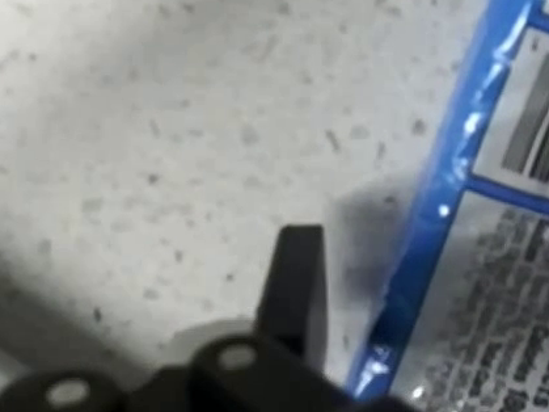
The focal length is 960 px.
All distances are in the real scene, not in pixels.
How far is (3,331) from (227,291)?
44 mm

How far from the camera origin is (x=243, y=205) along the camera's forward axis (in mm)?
170

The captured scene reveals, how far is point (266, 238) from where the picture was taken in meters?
0.17

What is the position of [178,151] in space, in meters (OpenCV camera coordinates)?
(-0.016, -0.010, 0.169)

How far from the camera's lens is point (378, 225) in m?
0.17

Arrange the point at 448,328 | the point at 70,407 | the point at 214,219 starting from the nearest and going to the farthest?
the point at 70,407, the point at 448,328, the point at 214,219

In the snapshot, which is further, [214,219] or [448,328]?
[214,219]

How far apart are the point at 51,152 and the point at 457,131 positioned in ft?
0.24

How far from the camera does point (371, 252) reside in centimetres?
16.8

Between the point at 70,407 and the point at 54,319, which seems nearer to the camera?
the point at 70,407

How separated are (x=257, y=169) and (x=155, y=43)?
0.03m

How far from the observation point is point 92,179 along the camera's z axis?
17.4 cm

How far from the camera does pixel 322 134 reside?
0.533ft

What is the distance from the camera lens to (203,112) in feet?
0.54

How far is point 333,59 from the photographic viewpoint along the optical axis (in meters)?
0.16

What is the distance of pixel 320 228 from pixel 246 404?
2.00 inches

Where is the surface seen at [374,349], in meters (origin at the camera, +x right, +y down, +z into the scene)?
(0.016, 0.023, 0.157)

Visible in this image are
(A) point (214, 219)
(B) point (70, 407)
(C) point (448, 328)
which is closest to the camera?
(B) point (70, 407)

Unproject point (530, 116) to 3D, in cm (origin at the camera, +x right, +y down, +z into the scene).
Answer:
(3.7, -1.3, 13.6)

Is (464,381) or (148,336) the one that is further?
(148,336)

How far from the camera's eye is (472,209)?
143 mm

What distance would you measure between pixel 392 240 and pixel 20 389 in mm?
74

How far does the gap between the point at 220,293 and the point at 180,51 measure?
0.04 m
